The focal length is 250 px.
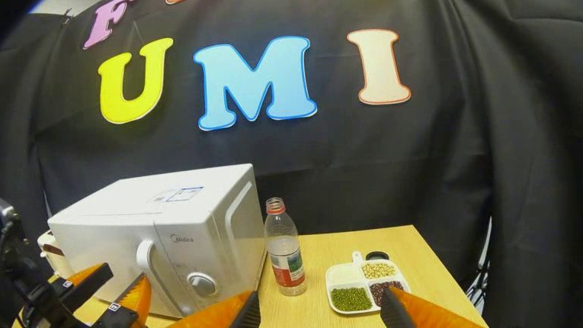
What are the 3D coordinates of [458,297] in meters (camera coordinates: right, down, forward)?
(0.351, 0.312, 0.358)

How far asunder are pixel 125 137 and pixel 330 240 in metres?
0.795

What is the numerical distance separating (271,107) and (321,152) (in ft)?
0.785

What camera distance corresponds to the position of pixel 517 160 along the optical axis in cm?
54.8

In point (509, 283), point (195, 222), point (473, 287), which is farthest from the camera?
point (473, 287)

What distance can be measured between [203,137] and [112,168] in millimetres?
355

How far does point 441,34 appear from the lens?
0.703 m

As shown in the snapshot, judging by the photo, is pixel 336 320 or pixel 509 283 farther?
pixel 509 283

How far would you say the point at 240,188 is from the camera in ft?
1.605

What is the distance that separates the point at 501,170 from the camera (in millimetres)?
597

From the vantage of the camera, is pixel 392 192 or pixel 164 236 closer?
pixel 164 236

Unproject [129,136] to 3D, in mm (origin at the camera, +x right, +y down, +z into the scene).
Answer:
(-555, -126, 709)

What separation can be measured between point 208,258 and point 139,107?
0.683 m

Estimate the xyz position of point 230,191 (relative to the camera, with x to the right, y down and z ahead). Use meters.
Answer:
(-0.109, 0.054, 0.426)

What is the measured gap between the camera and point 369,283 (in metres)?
0.472

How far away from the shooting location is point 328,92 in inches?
31.06

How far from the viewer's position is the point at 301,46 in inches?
30.64

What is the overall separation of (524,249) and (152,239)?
3.348 ft

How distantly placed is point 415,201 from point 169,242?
79.3 cm

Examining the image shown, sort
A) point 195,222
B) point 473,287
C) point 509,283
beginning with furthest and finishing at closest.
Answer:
1. point 473,287
2. point 509,283
3. point 195,222

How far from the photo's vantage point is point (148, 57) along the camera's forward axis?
0.707 metres

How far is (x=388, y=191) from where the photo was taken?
0.795 metres
